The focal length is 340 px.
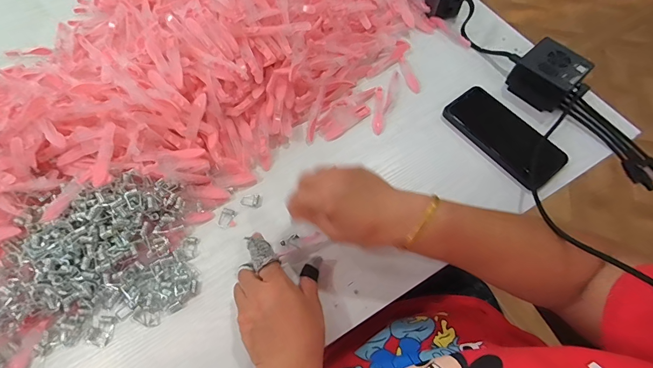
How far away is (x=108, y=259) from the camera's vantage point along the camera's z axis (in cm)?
37.2

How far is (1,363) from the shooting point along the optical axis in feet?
1.14

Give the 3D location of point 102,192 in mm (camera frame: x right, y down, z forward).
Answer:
(-251, 10, 386)

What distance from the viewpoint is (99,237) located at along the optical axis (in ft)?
1.23

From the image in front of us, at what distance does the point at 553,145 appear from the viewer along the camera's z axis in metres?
0.46

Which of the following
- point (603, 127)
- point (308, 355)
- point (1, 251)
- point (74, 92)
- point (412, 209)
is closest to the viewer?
point (308, 355)

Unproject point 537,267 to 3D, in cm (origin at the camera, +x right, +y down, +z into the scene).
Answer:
(20.2, 8.0, 32.9)

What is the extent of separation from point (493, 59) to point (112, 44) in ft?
1.94

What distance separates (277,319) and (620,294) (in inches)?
11.11

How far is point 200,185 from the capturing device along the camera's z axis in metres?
0.42

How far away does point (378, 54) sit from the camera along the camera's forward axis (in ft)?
1.75

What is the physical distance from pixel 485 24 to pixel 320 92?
30.9cm

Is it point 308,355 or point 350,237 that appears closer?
point 308,355

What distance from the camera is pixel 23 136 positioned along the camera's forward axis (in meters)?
0.41

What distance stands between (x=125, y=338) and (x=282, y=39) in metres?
0.40

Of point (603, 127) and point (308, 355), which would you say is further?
point (603, 127)

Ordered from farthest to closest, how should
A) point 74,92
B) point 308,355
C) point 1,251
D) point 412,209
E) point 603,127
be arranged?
point 603,127 > point 74,92 > point 1,251 > point 412,209 > point 308,355

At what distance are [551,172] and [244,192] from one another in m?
0.39

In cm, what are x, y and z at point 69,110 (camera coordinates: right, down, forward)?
(-31.4, -8.9, 42.0)

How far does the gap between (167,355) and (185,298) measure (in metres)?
0.06

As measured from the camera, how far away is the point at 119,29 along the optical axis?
539 millimetres

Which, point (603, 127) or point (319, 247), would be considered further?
point (603, 127)

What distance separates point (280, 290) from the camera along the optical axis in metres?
0.32
